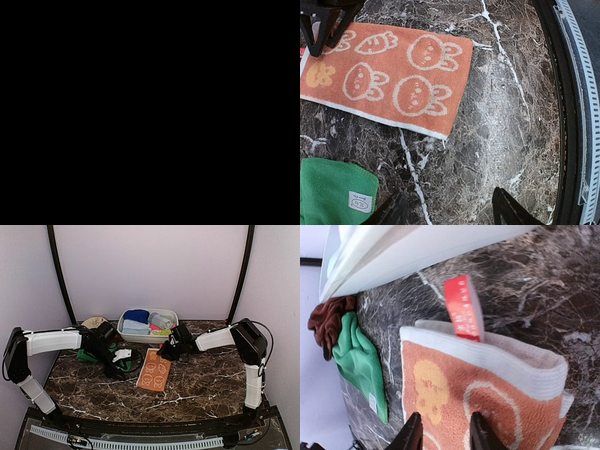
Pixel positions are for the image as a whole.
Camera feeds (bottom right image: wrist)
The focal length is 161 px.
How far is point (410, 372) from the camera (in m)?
0.136
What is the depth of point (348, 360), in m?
0.258
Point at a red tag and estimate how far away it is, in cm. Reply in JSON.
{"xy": [463, 310], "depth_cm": 8.3}
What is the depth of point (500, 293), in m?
0.094
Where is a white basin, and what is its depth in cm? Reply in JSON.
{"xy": [417, 253], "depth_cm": 8.1}
